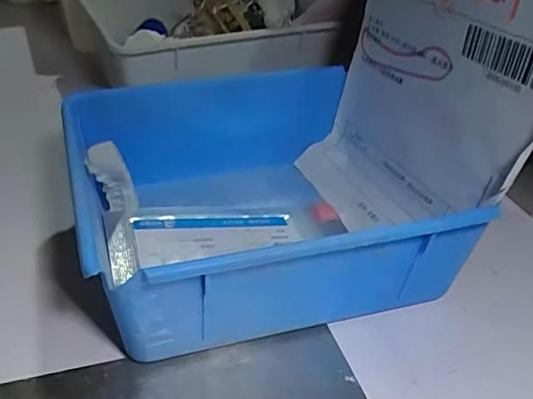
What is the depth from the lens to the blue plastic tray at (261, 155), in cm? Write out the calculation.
Edge pixels: (79, 256), (498, 207)
Physical size across the line of sight ~ 21.1 cm
Size in the image = sqrt((498 - 79)**2 + (256 - 207)**2) = 422 px
Focal length ~ 550 px
Distance = focal length * physical size / size in the image = 550 * 21.1 / 422 = 27.5 cm
